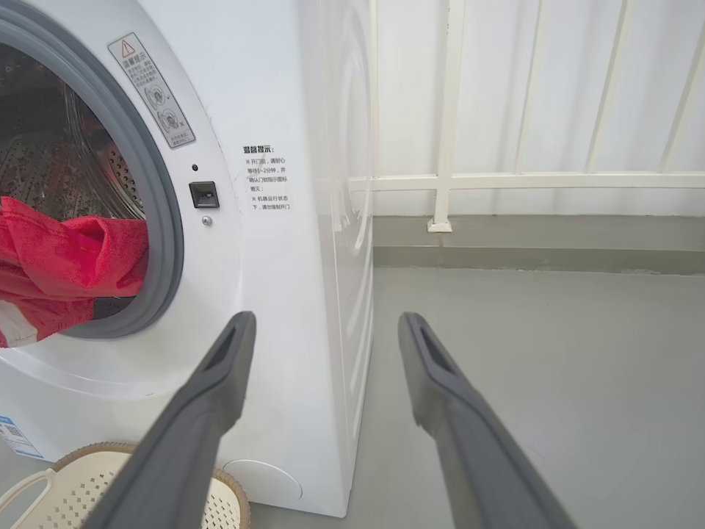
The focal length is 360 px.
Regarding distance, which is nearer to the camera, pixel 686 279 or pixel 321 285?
pixel 321 285

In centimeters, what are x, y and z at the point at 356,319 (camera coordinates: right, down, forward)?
(0.4, 7.7, 50.7)

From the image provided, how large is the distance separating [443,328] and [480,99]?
745 mm

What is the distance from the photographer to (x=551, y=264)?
1.120 meters

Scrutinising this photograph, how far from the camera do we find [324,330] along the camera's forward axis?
32.1 cm

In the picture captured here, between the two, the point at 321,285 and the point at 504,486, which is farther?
the point at 321,285

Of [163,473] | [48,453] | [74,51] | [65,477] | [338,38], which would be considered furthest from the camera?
[48,453]

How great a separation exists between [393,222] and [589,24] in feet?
2.501

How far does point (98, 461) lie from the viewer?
0.441 metres

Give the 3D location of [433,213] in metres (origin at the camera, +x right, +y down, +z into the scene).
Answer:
(0.288, -0.183, 1.364)

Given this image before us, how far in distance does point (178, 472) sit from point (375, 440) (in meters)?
0.624

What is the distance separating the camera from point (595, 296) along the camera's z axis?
39.29 inches

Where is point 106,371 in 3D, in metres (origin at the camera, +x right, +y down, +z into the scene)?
(-0.314, 0.135, 0.417)

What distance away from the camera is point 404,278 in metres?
1.138

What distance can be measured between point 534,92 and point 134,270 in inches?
47.90

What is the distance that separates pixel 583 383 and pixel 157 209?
799 mm

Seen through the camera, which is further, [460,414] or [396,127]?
[396,127]

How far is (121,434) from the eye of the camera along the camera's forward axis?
451 millimetres

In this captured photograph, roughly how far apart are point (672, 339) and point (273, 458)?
896mm

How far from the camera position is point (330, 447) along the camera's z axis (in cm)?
39.6

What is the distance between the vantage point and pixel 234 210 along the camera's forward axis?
0.969ft

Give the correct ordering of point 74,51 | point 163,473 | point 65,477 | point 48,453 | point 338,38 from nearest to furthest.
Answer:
point 163,473
point 74,51
point 338,38
point 65,477
point 48,453

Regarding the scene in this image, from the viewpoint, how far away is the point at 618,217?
128.9 cm
